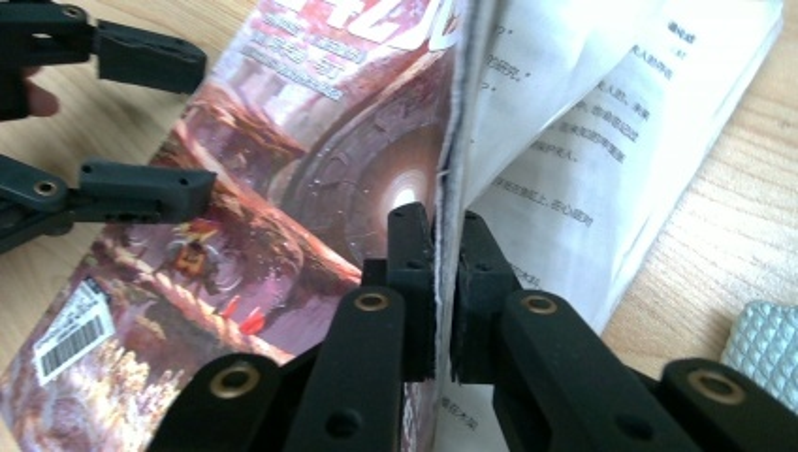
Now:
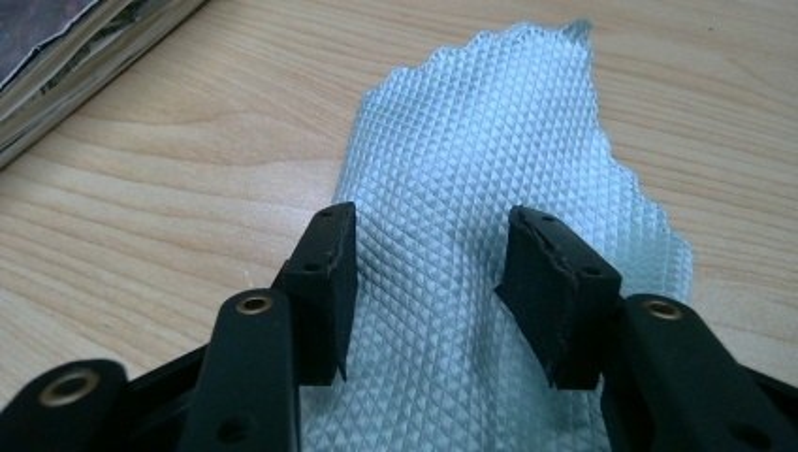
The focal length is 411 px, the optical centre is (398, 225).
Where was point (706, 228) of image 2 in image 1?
out of view
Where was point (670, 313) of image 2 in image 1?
on the gripper
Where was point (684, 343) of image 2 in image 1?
on the gripper
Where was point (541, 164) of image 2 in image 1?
out of view
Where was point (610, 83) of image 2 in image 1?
out of view
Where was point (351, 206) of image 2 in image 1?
on the gripper
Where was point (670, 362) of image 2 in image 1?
on the gripper
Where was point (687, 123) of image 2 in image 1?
out of view
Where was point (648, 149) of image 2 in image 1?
out of view
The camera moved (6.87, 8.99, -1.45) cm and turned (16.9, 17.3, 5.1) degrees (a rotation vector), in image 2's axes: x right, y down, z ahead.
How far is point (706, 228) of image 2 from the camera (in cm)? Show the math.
In image 1: out of view, so can't triangulate
Depth ≈ 11.9 cm
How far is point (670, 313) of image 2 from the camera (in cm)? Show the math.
In image 1: it moves with the camera, so can't triangulate
Depth ≈ 6.3 cm
